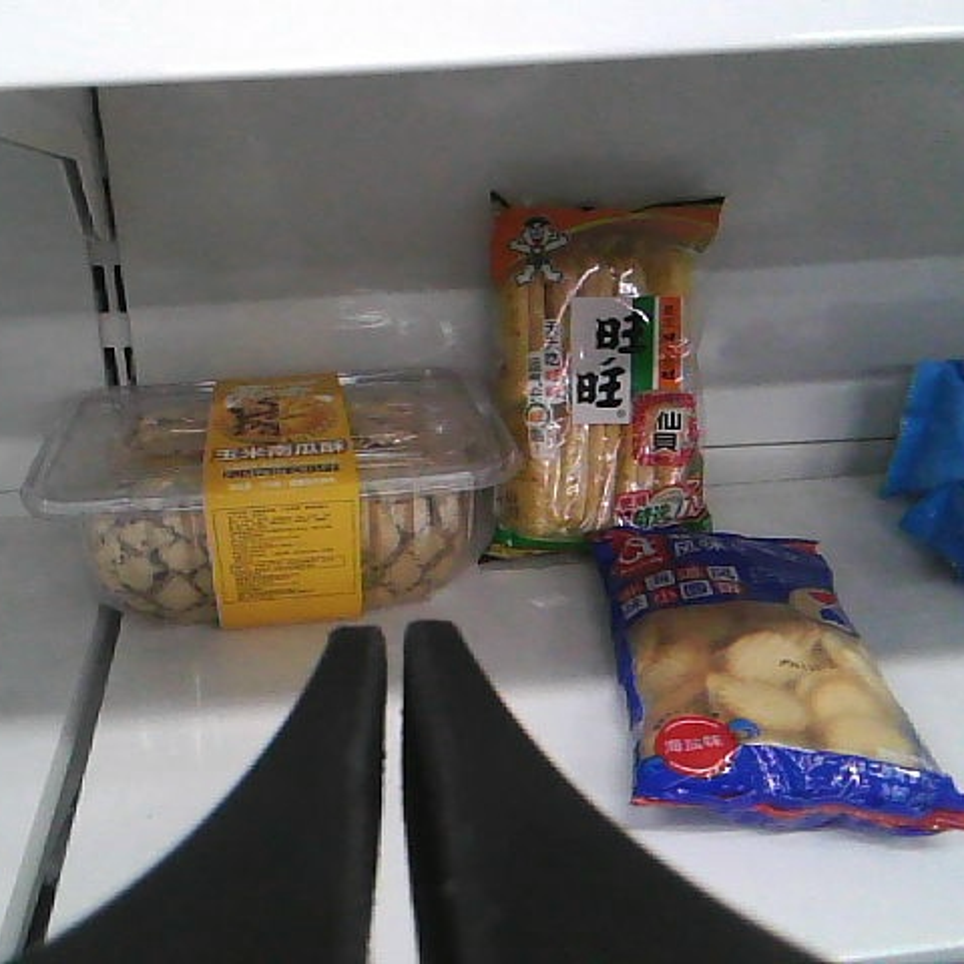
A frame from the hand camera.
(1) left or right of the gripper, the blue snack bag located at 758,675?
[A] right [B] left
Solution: [A] right
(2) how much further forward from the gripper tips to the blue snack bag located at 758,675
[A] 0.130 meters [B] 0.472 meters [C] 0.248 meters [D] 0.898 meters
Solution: [C] 0.248 meters
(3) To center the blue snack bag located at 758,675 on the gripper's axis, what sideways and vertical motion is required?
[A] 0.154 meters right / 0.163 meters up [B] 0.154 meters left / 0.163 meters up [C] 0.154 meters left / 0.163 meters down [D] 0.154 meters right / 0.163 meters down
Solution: [D] 0.154 meters right / 0.163 meters down
